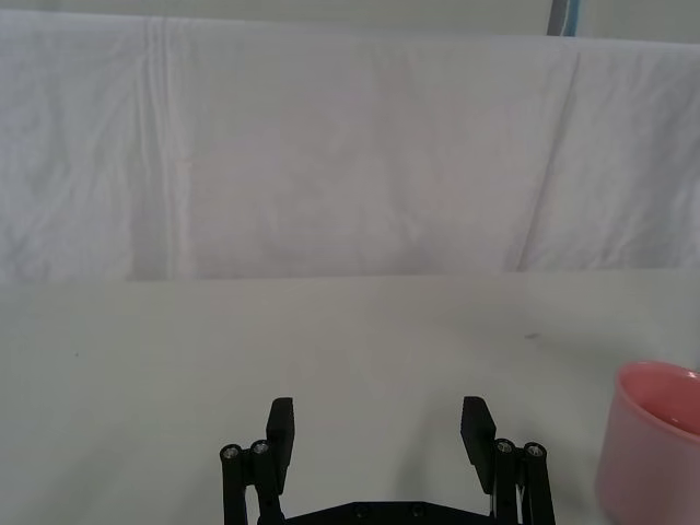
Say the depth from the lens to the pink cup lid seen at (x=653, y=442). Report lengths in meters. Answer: 0.242 meters or so.
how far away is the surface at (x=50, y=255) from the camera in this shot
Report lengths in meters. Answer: Around 0.572 meters.
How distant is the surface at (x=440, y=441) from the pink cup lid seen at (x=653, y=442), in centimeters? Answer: Approximately 14.7 centimeters.
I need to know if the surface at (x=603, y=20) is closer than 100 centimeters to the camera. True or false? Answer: True
